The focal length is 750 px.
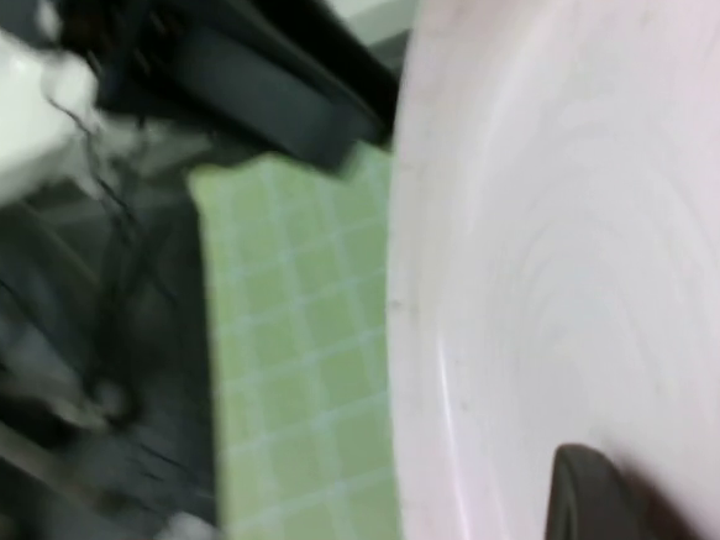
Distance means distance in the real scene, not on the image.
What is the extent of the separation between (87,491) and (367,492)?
1100 millimetres

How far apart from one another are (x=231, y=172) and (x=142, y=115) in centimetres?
39.7

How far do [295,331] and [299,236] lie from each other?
0.083 metres

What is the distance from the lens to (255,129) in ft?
0.691

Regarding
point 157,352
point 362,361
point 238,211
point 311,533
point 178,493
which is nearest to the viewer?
point 311,533

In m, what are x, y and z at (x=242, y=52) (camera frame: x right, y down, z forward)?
(-0.031, -0.057, 0.200)

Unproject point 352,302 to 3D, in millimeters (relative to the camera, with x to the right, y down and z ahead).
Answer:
(-5, 21, 496)

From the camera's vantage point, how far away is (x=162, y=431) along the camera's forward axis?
4.535 ft

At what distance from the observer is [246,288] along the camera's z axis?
53.2cm

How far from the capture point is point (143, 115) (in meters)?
0.214

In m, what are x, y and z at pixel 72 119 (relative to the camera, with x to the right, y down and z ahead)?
(-0.248, -0.130, 0.654)

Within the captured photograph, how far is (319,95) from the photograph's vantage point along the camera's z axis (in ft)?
0.666

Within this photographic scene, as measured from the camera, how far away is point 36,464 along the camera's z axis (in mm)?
1324

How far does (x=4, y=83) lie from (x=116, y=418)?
2.786 feet

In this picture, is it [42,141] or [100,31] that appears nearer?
[100,31]

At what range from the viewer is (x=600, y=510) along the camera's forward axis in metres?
0.092

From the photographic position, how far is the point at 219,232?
57.3 centimetres

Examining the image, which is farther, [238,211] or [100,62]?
[238,211]

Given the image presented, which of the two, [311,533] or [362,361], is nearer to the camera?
[311,533]

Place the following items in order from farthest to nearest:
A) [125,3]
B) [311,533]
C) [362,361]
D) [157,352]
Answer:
1. [157,352]
2. [362,361]
3. [311,533]
4. [125,3]

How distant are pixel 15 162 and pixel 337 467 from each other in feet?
1.353

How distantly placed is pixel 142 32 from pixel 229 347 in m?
0.326

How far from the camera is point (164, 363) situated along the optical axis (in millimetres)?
1473
